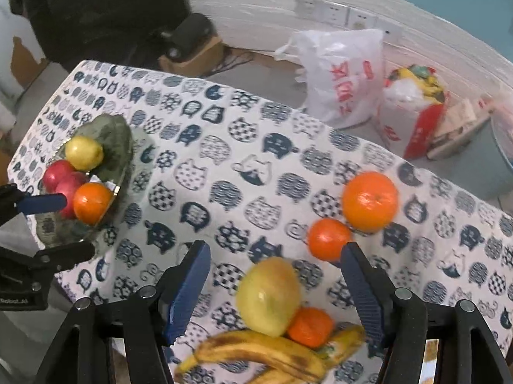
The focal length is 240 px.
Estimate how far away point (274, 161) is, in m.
0.301
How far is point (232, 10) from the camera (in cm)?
71.4
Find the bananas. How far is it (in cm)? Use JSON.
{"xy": [269, 358], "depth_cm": 18.2}
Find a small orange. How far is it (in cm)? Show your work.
Position in the image: (329, 238)
Edges: (315, 257), (339, 221)
Apparent size = √((339 − 315)² + (257 − 221)²) = 43 px
Physical size ≈ 4.6 cm
Depth = focal length × physical size / apparent size = 240 × 4.6 / 43 = 25.7 cm
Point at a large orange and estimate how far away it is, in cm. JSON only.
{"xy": [369, 200], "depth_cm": 22.9}
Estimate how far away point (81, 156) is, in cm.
29.3
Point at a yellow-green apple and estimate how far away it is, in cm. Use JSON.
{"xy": [268, 297], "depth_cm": 19.5}
